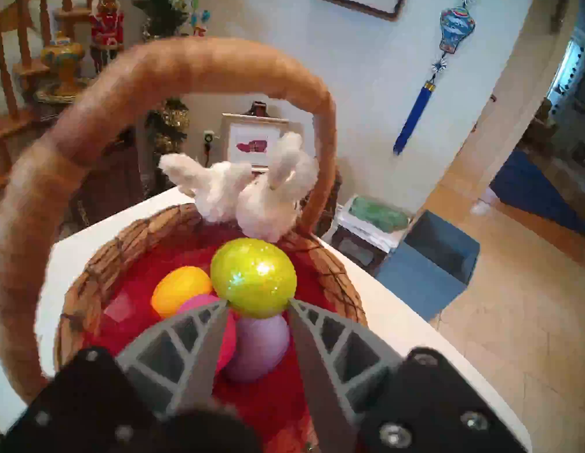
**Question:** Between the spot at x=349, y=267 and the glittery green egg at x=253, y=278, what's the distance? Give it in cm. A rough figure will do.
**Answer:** ~34 centimeters.

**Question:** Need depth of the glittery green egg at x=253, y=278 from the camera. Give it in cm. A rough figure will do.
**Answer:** ~11 centimeters.

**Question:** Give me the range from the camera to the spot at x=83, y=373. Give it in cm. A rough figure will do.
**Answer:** ~6 centimeters.

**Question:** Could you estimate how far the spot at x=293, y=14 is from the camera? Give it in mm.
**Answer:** ~1108 millimeters.

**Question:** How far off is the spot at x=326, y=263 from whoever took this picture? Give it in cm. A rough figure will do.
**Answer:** ~26 centimeters.

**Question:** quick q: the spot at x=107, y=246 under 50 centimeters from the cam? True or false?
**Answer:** True.

